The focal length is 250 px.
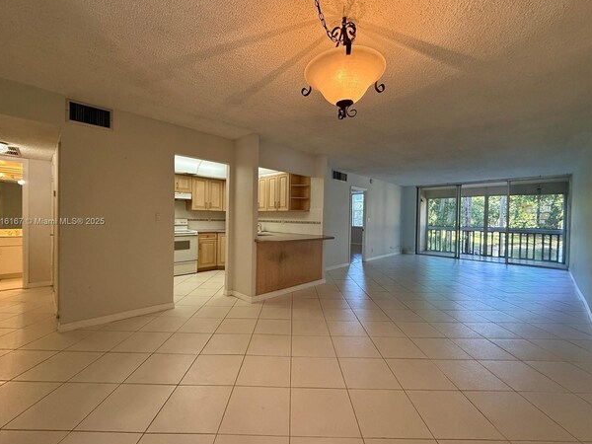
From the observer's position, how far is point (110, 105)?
2.77m

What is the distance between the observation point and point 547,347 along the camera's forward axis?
251cm

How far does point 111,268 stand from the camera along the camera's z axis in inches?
115

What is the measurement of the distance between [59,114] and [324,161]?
147 inches

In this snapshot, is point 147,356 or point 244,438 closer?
point 244,438

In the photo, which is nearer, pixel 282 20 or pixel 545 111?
pixel 282 20

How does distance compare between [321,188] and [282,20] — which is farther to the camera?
[321,188]

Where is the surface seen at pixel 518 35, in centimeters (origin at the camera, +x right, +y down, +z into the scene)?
(144, -121, 163)

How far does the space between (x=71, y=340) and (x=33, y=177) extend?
11.0ft

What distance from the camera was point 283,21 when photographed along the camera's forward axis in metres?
1.54

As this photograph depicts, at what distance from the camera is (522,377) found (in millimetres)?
2047

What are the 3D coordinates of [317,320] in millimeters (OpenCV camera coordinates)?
(266, 1230, 3117)

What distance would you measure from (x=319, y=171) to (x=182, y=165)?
9.28 feet

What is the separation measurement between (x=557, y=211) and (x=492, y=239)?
5.24ft

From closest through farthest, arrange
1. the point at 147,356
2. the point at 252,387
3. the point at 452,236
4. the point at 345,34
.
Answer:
the point at 345,34
the point at 252,387
the point at 147,356
the point at 452,236

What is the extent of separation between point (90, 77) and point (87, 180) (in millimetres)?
1097

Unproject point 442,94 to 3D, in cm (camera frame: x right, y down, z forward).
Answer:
(142, -123, 242)

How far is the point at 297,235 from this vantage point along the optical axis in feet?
16.6

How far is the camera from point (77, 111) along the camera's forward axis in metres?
2.65

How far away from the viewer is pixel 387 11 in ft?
4.79

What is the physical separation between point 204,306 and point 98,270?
1.35 m

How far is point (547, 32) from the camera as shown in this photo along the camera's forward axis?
5.25 feet

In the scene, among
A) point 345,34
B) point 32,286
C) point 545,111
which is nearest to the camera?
point 345,34
